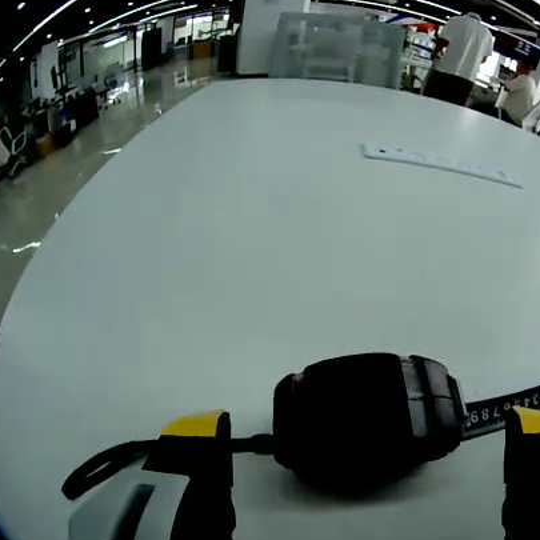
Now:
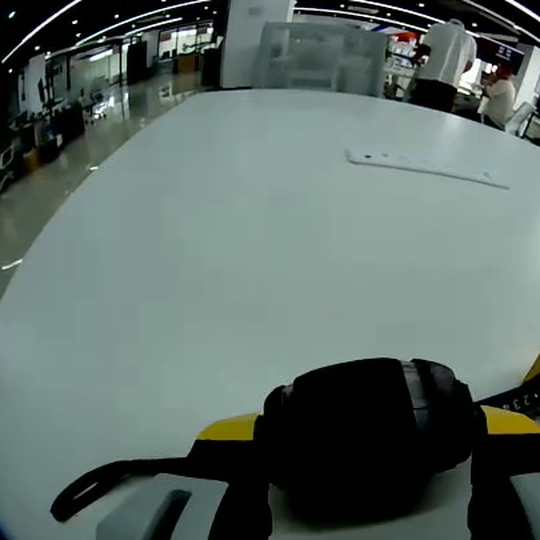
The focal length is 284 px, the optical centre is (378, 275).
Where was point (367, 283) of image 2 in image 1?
[376, 279]
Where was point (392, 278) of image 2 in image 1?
[401, 275]
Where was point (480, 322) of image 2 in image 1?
[485, 322]
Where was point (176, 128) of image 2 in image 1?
[192, 117]
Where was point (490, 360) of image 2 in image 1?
[492, 360]
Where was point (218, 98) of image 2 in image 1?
[233, 86]
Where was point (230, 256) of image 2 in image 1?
[243, 249]
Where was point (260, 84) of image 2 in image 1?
[277, 72]
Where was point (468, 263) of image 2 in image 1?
[477, 262]
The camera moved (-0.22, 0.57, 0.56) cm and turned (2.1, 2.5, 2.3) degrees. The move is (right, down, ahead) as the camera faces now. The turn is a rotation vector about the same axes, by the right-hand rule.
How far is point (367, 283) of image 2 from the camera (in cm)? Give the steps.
In image 1: (376, 279)
Lens distortion: small
Corrected for the turn = (376, 279) rotated by (-2.1, -2.5, -2.3) degrees = (364, 290)
Disparity in y = 290 − 283 = 7 px, too small to triangulate
Estimated depth ≈ 21.8 cm
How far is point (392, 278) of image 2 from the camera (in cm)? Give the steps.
In image 1: (401, 275)
Lens distortion: small
Corrected for the turn = (401, 275) rotated by (-2.1, -2.5, -2.3) degrees = (389, 285)
Disparity in y = 285 − 278 = 7 px, too small to triangulate
Estimated depth ≈ 22.8 cm
